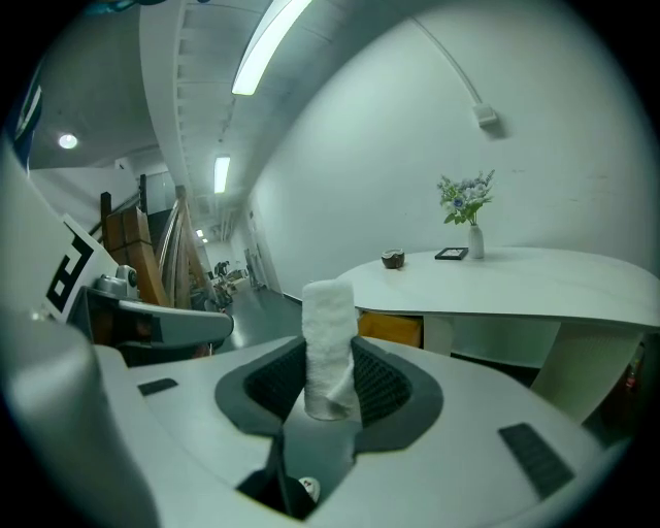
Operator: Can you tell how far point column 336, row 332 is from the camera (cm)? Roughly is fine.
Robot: 9 cm.
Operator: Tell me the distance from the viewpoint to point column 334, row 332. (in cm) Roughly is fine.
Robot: 9 cm.
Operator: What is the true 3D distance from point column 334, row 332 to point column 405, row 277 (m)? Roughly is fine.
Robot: 0.49 m.
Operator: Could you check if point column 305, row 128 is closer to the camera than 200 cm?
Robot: Yes.
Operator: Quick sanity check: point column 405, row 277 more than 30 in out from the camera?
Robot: No.
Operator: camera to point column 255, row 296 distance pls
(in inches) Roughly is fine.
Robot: 131 in.
